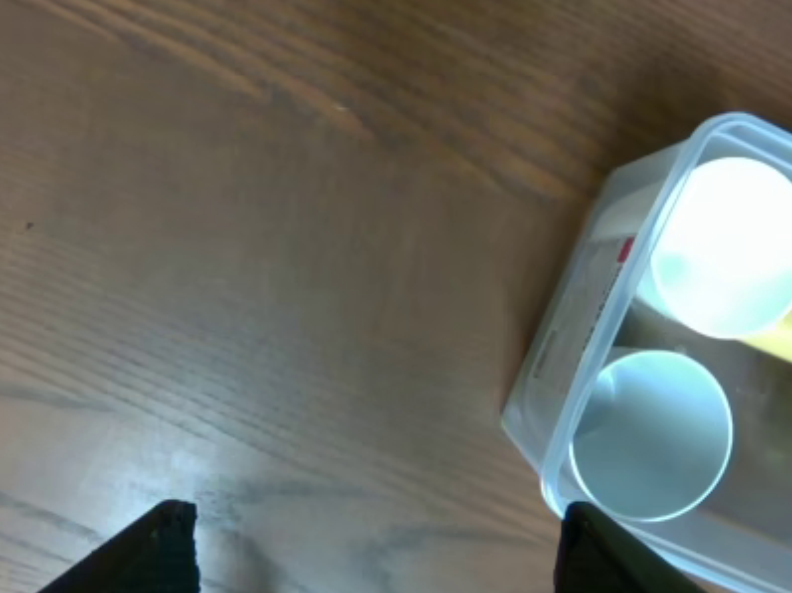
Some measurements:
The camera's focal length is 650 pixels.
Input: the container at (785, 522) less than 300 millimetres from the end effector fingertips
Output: No
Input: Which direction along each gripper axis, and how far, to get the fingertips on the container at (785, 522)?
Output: Right 257 millimetres; down 219 millimetres; forward 224 millimetres
